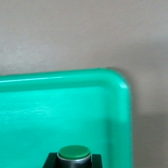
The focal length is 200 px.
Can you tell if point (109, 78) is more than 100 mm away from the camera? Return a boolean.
true
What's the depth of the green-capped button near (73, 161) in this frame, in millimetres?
About 131 mm from the camera.
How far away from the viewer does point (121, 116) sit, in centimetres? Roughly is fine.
That's 21 cm.
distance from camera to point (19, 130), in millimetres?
244 mm.
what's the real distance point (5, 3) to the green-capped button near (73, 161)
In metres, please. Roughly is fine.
0.19 m or so.
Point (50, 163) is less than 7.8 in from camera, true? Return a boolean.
true
